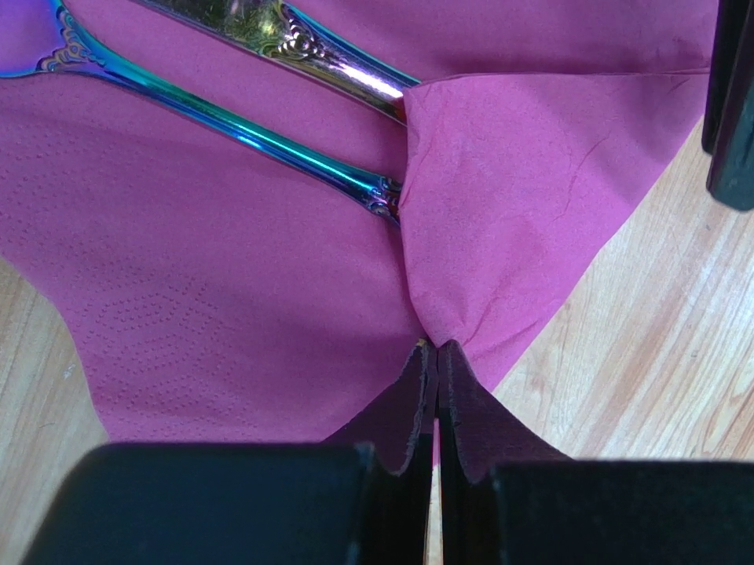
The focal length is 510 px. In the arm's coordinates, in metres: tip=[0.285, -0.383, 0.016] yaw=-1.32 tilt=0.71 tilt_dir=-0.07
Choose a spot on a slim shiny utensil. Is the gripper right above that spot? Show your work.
Slim shiny utensil: at (37, 41)
Spot straight below the gripper: (435, 348)
Error right in the image ≈ -0.090 m
Error up in the image ≈ 0.078 m
Image right, in the arm's axes = (cos(yaw), sin(yaw)) = (cos(-1.32), sin(-1.32)) = (0.248, -0.969)
Image up, in the arm's axes = (-sin(yaw), cos(yaw)) = (0.969, 0.248)
Move = error right × image right + error up × image up = -0.090 × (0.248, -0.969) + 0.078 × (0.969, 0.248) = (0.053, 0.107) m
New position = tip + move = (0.285, -0.383) + (0.053, 0.107) = (0.338, -0.276) m
Distance to move = √(0.053² + 0.107²) = 0.119 m
Lined up (within 0.02 m)? 0.119 ≥ 0.02, so no
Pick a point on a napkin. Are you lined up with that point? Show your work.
Napkin: at (247, 297)
Spot straight below the gripper: (435, 348)
Error right in the image ≈ -0.051 m
Error up in the image ≈ 0.018 m
Image right, in the arm's axes = (cos(yaw), sin(yaw)) = (cos(-1.32), sin(-1.32)) = (0.248, -0.969)
Image up, in the arm's axes = (-sin(yaw), cos(yaw)) = (0.969, 0.248)
Move = error right × image right + error up × image up = -0.051 × (0.248, -0.969) + 0.018 × (0.969, 0.248) = (0.005, 0.054) m
New position = tip + move = (0.285, -0.383) + (0.005, 0.054) = (0.290, -0.329) m
Distance to move = √(0.005² + 0.054²) = 0.054 m
Lined up (within 0.02 m)? 0.054 ≥ 0.02, so no
